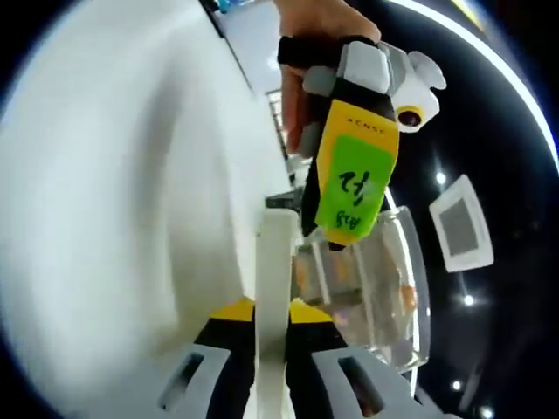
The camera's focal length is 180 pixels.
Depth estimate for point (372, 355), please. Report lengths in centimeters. Estimated at 4.6 centimeters.
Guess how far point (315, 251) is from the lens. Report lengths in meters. 0.301 meters or so.
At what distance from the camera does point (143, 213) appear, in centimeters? Estimated at 7.4 centimeters.
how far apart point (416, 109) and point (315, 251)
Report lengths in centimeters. roughly 25.5 centimeters
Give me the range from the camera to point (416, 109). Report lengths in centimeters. It's 9.5 centimeters away.
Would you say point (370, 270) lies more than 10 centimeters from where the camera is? Yep.
